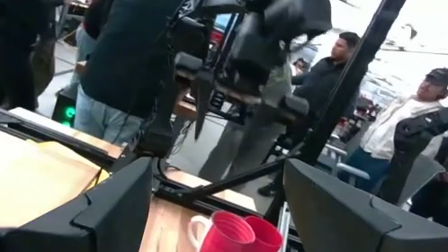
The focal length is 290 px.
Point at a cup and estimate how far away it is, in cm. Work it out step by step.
Location: (224, 242)
Endpoints: (198, 251), (254, 234)
Span in pixels = √((254 − 198)² + (251 − 234)²) = 59 px
True span ≈ 10.8 cm
Depth = focal length × true span ÷ span in pixels = 290 × 10.8 ÷ 59 = 53.1 cm
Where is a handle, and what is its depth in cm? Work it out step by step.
Location: (192, 232)
Endpoints: (191, 242), (203, 217)
Span in pixels = √((203 − 191)² + (242 − 217)²) = 28 px
True span ≈ 5.8 cm
Depth = focal length × true span ÷ span in pixels = 290 × 5.8 ÷ 28 = 60.1 cm
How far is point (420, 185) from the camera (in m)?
1.85
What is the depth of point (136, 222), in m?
0.08
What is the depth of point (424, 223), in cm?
6.1
